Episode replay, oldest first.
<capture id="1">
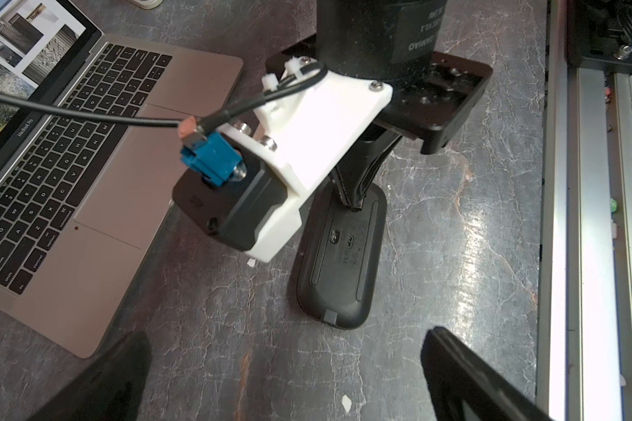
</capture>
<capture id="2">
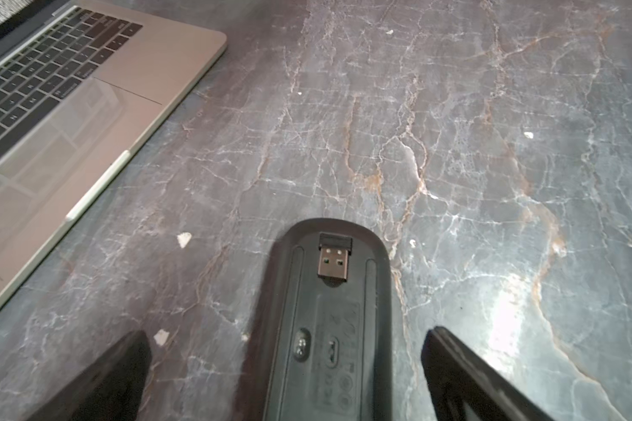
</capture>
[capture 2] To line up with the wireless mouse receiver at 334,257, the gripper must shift right.
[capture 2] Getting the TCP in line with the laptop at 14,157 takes 8 in to the left and 0 in up.
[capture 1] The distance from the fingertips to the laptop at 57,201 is 12 in.
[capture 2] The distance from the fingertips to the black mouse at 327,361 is 1 in.
